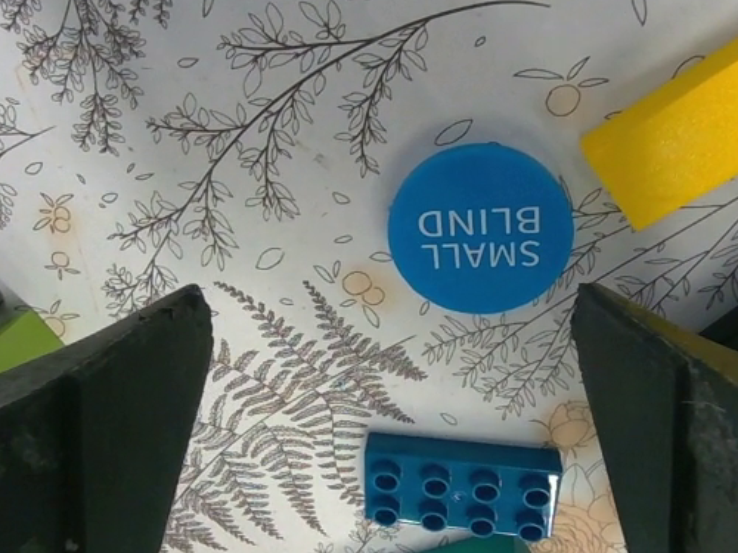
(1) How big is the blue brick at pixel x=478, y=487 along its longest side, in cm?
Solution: It measures roughly 6.1 cm.
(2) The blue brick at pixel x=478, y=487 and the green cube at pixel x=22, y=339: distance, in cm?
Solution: They're about 15.4 cm apart.
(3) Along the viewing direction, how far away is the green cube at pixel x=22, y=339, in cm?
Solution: About 20.2 cm from the camera.
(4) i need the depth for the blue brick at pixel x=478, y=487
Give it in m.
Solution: 0.206 m.
